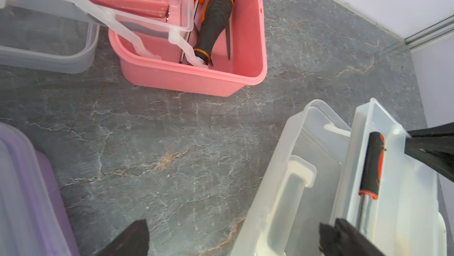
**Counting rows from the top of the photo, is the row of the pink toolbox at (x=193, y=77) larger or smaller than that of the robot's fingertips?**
smaller

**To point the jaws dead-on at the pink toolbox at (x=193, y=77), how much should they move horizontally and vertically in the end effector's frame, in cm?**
4.2 to the left / 2.6 up

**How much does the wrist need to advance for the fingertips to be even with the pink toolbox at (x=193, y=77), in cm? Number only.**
14.1

